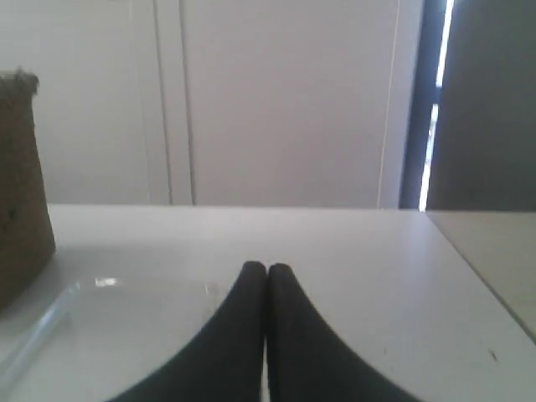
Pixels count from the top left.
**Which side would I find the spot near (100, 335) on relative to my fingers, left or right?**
Left, that's it.

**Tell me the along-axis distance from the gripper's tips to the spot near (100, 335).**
25.6 centimetres along the approach axis.

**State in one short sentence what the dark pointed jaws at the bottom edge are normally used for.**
They are used for gripping and picking up objects.

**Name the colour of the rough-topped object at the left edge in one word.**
Brown

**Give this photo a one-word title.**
Tabletop

